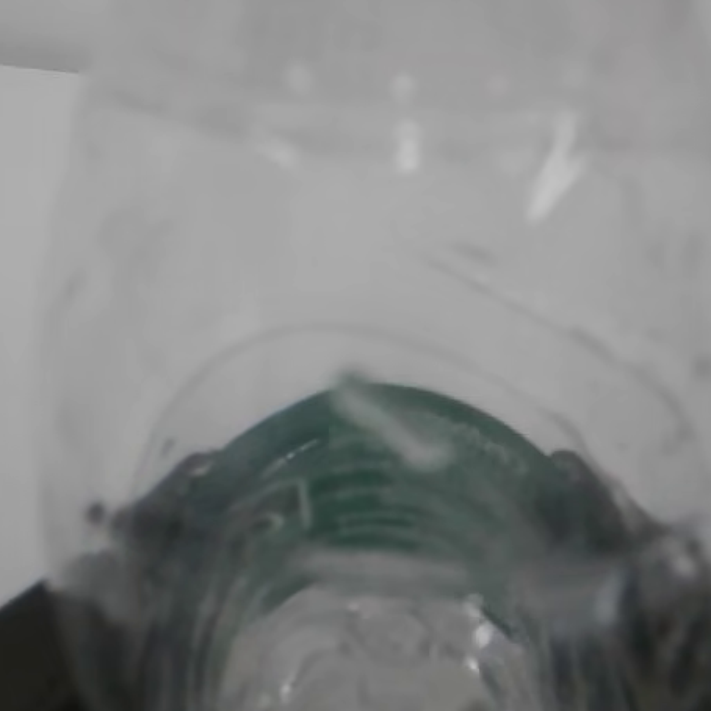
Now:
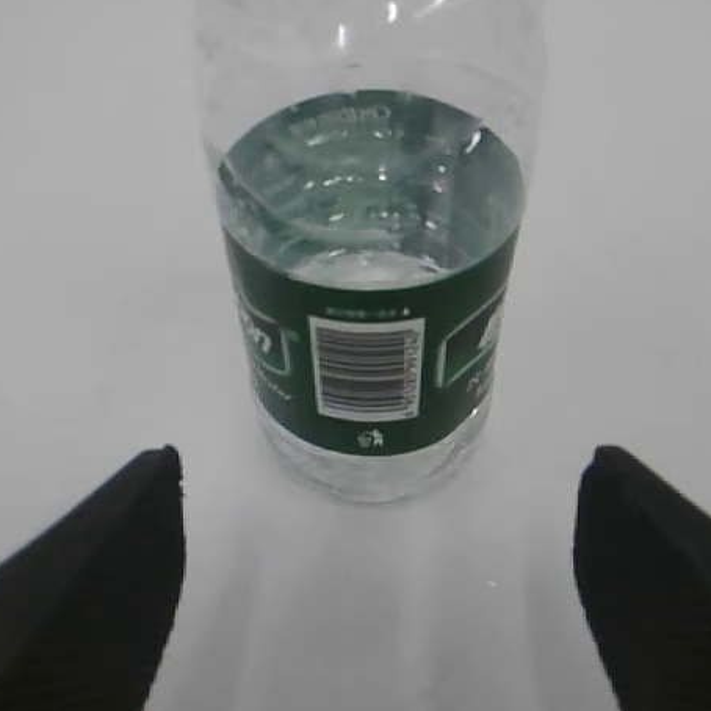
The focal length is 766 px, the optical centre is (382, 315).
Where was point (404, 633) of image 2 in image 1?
out of view
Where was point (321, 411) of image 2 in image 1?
out of view
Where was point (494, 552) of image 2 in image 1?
out of view
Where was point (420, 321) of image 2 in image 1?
out of view
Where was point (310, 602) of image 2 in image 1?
out of view
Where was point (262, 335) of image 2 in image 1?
out of view
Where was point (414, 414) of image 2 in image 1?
out of view
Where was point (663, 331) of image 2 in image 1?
out of view
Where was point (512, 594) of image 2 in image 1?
out of view
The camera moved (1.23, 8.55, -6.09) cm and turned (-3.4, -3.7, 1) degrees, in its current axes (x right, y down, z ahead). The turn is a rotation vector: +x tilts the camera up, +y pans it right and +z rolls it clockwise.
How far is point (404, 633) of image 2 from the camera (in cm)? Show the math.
In image 1: out of view, so can't triangulate
Estimated depth: about 17.0 cm
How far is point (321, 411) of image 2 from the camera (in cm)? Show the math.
In image 1: out of view, so can't triangulate
Estimated depth: about 16.2 cm
